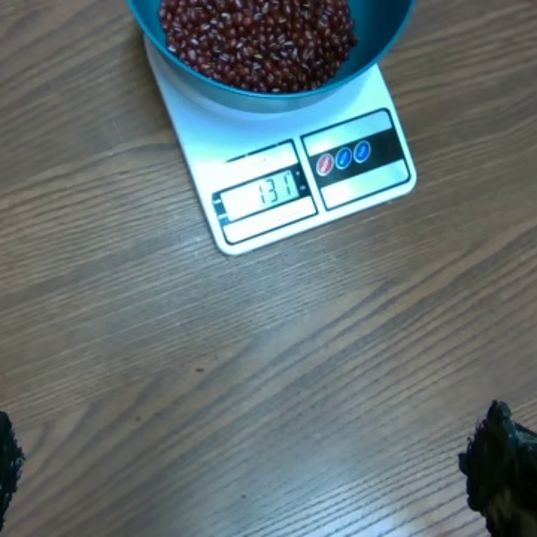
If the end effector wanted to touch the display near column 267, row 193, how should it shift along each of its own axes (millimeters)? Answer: 10 right, 28 down and 255 forward
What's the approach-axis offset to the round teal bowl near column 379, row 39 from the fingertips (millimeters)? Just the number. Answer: 247
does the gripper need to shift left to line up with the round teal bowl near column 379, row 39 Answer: no
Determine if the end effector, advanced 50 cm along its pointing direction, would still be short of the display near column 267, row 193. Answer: no
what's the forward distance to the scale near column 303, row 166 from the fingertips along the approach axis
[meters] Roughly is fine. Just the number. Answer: 0.27
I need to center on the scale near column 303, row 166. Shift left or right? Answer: right
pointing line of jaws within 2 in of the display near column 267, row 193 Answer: yes
